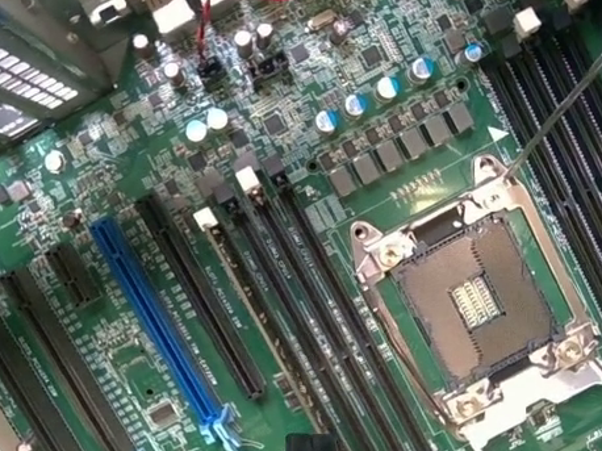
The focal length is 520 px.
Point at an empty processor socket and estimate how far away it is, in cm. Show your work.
Location: (481, 304)
Opposite edges: (445, 242), (509, 364)
Span in the image = sqrt((509 - 445)^2 + (364 - 242)^2) = 138 px
Physical span ≈ 5.7 cm
Depth = focal length * physical span / span in the image = 520 * 5.7 / 138 = 21.5 cm
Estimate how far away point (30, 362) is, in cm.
21.3
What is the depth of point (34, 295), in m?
0.204
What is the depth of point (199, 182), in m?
0.202
